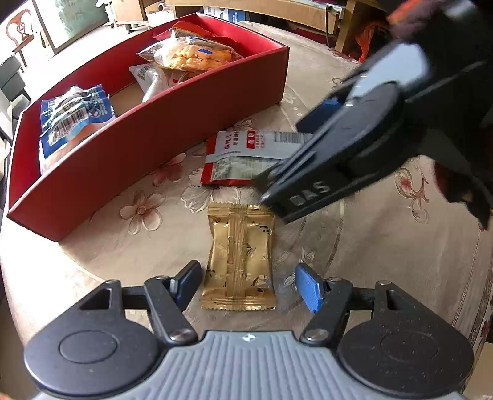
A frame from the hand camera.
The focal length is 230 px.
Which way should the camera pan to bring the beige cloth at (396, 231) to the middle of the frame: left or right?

right

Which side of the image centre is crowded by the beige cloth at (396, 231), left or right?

right

